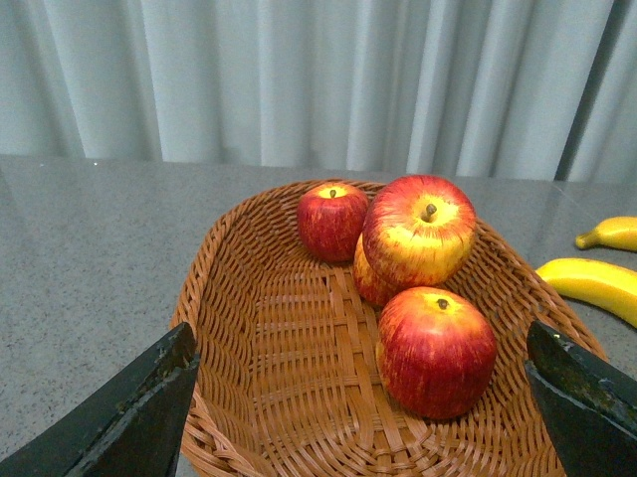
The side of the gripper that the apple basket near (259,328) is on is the left.
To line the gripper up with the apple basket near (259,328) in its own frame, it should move 0.053 m to the left and 0.135 m down.
